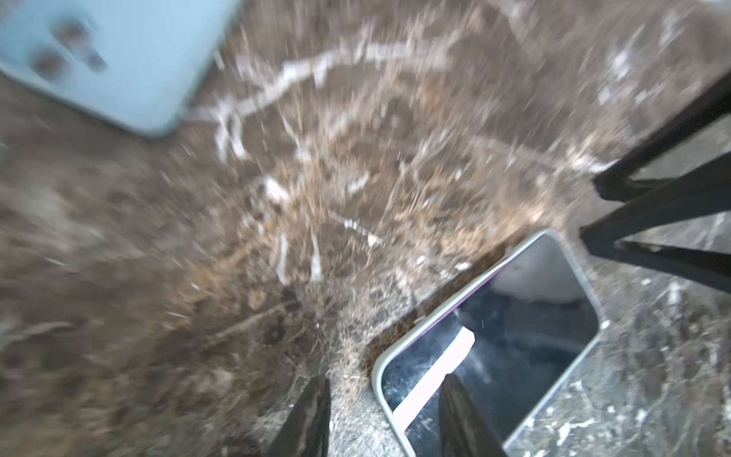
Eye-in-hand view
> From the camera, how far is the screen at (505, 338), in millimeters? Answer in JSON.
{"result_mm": 169}
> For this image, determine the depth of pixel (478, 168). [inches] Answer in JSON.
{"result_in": 7.8}
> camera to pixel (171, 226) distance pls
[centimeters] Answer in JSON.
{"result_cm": 15.0}
